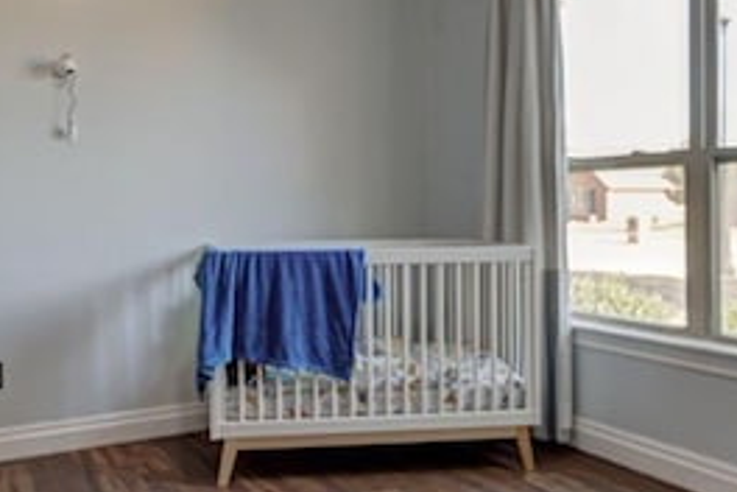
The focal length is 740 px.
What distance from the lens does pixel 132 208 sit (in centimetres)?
324

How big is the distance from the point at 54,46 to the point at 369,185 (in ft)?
5.68

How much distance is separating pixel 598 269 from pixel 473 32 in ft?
4.30

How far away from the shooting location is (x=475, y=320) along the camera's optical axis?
9.98 feet

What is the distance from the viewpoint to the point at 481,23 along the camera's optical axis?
144 inches

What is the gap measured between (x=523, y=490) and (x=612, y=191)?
1.28 metres

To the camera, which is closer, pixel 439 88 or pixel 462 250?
pixel 462 250

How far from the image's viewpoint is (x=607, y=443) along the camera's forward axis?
3141 millimetres

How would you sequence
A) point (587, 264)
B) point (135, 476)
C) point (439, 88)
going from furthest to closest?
point (439, 88) > point (587, 264) > point (135, 476)

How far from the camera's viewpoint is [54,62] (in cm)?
299

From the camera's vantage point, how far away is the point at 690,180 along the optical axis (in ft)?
9.61

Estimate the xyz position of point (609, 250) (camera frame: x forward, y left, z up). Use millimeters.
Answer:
(3253, -988, -10)

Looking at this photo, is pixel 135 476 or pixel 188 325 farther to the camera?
pixel 188 325

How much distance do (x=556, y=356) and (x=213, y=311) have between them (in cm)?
148

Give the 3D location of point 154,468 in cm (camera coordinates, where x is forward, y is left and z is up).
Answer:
(292, 87, -88)

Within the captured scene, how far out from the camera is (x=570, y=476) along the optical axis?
2948 mm

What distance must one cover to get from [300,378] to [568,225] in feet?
4.33

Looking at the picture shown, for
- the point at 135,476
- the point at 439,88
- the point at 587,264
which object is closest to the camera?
the point at 135,476

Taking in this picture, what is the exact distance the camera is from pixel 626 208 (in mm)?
3180

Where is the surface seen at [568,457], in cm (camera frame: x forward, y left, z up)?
(317, -79, -85)

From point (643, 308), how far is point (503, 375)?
2.07ft

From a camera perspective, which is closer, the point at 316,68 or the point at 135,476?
the point at 135,476

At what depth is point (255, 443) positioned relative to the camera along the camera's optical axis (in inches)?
111
